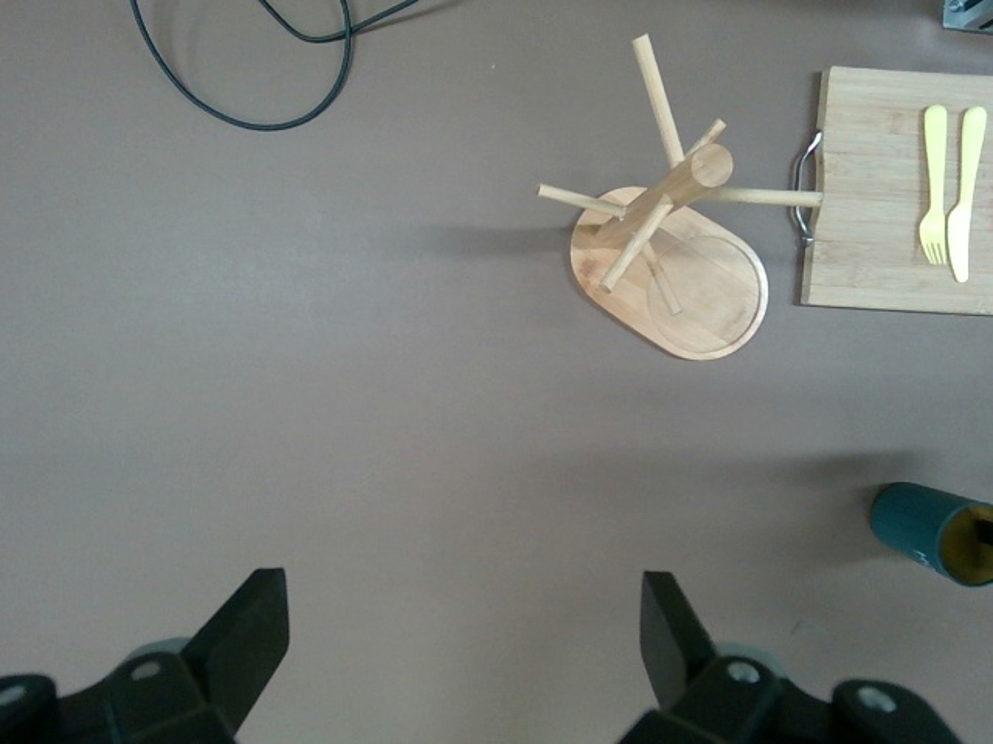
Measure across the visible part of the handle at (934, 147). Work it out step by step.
Physical size ≈ 9.8 cm
Edge pixels: (932, 203), (936, 104)
Size in pixels = √((936 - 932)² + (203 - 104)²) = 99 px
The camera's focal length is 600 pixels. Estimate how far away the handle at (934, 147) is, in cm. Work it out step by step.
Distance from the camera = focal length × physical size / size in pixels = 600 × 9.8 / 99 = 59.4 cm
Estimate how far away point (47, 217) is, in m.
0.609
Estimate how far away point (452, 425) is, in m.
0.640
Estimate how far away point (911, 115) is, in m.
0.608
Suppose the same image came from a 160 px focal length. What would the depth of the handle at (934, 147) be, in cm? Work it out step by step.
Distance from the camera = focal length × physical size / size in pixels = 160 × 9.8 / 99 = 15.8 cm
